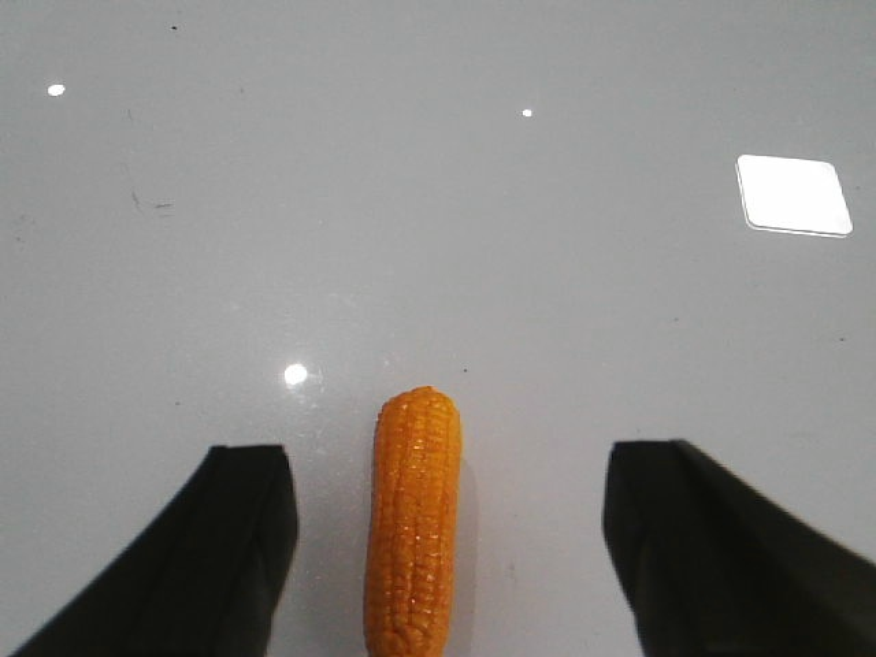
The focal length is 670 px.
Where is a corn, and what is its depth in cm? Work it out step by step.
Position in the image: (418, 441)
Edges: (371, 520), (455, 525)
Size in pixels = √((455 - 371)² + (525 - 520)²) = 84 px
Real size ≈ 3.8 cm
Depth = focal length × real size / size in pixels = 670 × 3.8 / 84 = 30.3 cm
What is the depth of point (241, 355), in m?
0.398
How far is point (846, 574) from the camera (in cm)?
7.5
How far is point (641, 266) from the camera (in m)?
0.442
